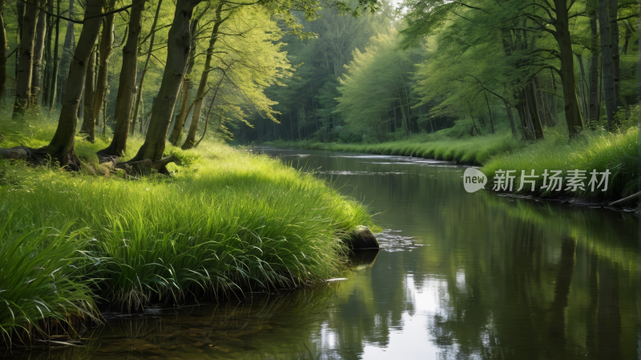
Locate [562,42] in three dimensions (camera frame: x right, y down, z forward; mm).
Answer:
(7139, -4073, 15508)

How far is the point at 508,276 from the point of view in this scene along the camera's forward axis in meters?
5.73

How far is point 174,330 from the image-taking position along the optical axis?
12.8ft

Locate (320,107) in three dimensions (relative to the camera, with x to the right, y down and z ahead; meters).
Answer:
(0.06, -10.33, 74.31)

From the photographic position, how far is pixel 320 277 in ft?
17.9

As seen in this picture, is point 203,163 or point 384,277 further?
point 203,163

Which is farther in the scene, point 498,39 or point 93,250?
point 498,39

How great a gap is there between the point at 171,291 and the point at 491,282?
3213 mm

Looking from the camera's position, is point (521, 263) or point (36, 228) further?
point (521, 263)

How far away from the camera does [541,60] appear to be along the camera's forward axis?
674 inches

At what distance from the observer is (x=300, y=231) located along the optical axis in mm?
5434

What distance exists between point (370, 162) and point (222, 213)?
25.4 meters

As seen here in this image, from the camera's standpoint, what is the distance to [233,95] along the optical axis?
24.3m

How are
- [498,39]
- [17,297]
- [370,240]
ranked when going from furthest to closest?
[498,39], [370,240], [17,297]

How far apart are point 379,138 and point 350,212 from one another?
48077 millimetres

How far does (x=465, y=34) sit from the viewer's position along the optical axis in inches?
682

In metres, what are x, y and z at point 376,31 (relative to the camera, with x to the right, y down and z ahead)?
(7.05, -18.77, 66.44)

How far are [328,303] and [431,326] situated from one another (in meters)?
0.99

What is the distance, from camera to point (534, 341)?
3795 mm

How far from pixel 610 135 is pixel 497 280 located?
863 centimetres

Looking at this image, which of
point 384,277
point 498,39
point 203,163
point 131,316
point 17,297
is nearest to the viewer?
point 17,297

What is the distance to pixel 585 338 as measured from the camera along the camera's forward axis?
3855 mm

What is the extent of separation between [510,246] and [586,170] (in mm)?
4902
